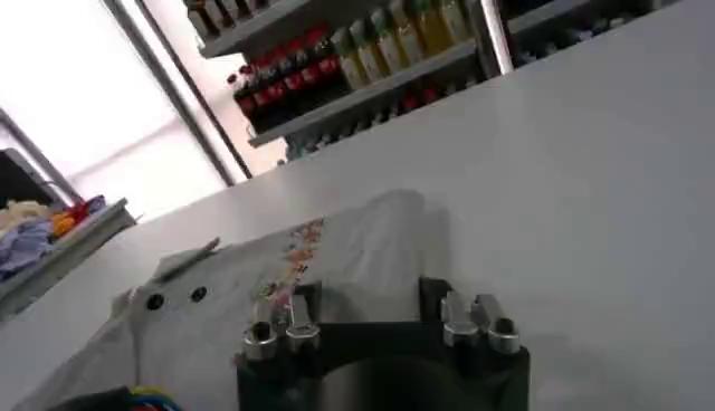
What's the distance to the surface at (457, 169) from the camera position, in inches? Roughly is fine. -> 13 inches
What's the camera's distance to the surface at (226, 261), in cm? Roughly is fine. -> 38 centimetres
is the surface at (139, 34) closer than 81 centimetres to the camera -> no
